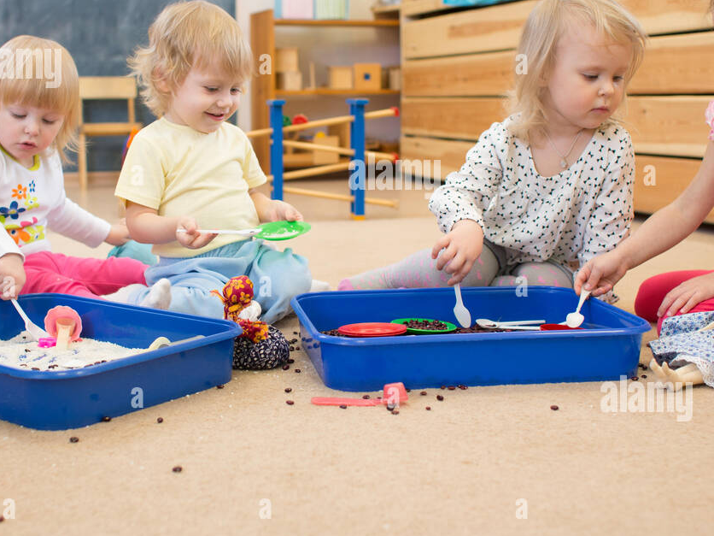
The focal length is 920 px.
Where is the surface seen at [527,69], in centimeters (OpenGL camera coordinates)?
(27, 31, -141)

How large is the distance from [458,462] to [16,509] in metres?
0.40

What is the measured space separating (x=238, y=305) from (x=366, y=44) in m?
3.68

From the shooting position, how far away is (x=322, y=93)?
4334 millimetres

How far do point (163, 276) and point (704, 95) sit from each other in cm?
166

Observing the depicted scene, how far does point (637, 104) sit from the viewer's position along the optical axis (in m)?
2.72

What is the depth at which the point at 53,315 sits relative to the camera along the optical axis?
1274 millimetres

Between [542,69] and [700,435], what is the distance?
644 mm

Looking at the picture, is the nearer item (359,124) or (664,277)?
(664,277)

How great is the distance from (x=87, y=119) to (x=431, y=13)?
67.4 inches

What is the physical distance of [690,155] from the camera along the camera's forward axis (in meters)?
2.52

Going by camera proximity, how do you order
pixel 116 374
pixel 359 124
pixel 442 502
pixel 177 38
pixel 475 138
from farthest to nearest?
1. pixel 475 138
2. pixel 359 124
3. pixel 177 38
4. pixel 116 374
5. pixel 442 502

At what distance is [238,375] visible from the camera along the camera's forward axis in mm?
1219

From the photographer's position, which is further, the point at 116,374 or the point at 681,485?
the point at 116,374

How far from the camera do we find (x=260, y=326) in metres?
1.26

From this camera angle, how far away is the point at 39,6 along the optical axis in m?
4.29

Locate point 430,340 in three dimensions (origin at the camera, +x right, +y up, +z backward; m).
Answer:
(0.09, -0.09, -1.11)

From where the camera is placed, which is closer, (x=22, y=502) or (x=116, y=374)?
(x=22, y=502)

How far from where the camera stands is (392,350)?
3.66 ft

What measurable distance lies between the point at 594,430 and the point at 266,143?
3765 millimetres

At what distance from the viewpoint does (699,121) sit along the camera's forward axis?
2.47 m

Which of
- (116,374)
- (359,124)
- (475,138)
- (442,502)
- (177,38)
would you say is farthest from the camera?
(475,138)

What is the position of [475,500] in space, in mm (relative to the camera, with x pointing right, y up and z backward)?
(103, -201, -805)
